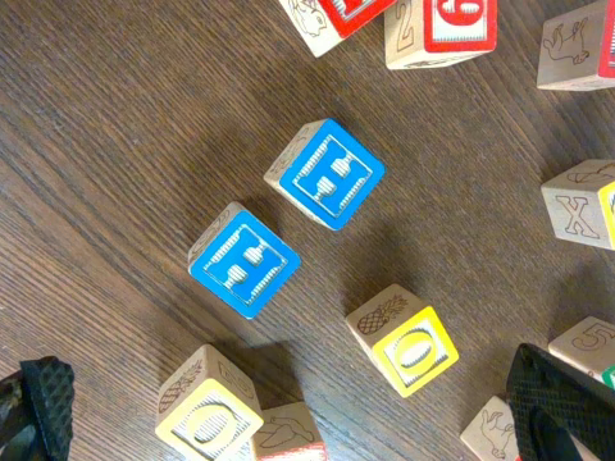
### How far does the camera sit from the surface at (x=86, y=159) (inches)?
6.1

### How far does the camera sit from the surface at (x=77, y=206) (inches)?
6.2

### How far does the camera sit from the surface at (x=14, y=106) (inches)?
5.7

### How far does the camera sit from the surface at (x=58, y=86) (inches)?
5.8

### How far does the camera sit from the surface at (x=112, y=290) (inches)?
6.5

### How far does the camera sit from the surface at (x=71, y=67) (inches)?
5.8

